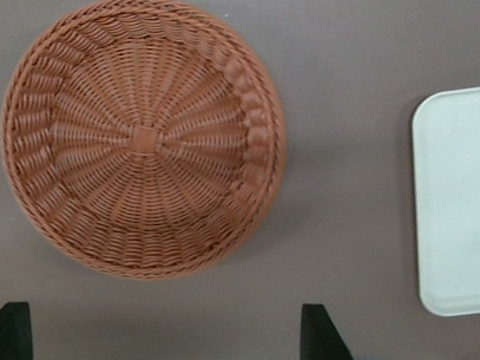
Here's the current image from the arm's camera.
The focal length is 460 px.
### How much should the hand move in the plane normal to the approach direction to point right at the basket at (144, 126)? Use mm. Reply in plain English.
Aligning the claw with the basket at (144, 126) in gripper coordinates takes 51 mm to the left and 35 mm up.

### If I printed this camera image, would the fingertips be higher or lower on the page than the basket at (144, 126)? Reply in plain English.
In the camera image, the fingertips appear lower than the basket at (144, 126).

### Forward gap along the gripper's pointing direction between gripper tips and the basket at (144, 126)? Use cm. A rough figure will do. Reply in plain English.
The gripper's remaining advance to be level with the basket at (144, 126) is 35 cm.

